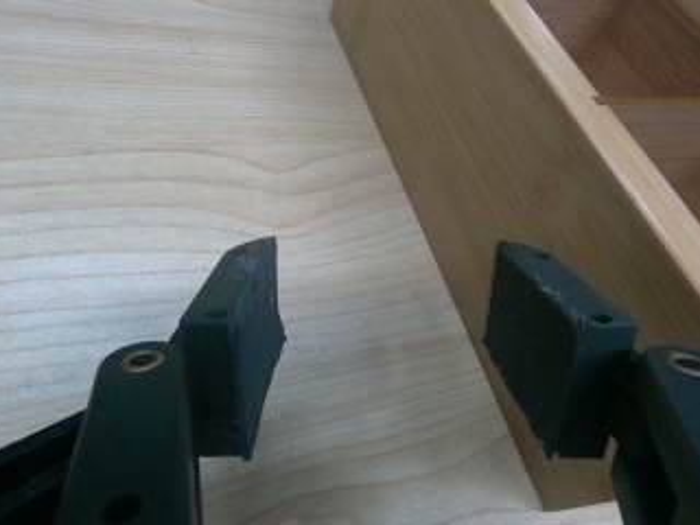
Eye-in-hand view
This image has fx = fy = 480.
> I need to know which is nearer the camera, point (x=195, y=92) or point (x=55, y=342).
point (x=55, y=342)
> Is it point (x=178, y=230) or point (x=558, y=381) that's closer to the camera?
point (x=558, y=381)
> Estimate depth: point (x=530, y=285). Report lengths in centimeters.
8.4 cm
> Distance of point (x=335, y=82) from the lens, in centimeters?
21.0 cm
